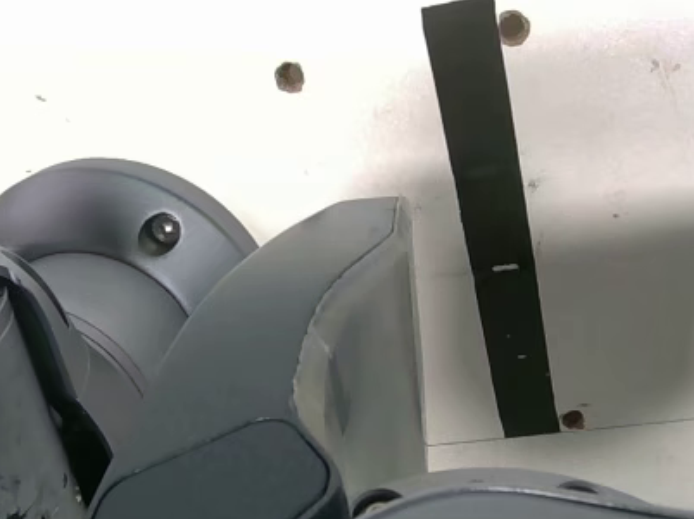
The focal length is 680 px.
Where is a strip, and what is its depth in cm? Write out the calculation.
Position in the image: (494, 223)
Opposite edges: (462, 223), (525, 213)
Apparent span = √((525 − 462)² + (223 − 213)²) = 64 px
Actual span ≈ 1.9 cm
Distance = focal length × actual span ÷ apparent span = 680 × 1.9 ÷ 64 = 20.2 cm
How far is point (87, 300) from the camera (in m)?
0.178
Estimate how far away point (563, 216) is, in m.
0.205
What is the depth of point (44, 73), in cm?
19.8
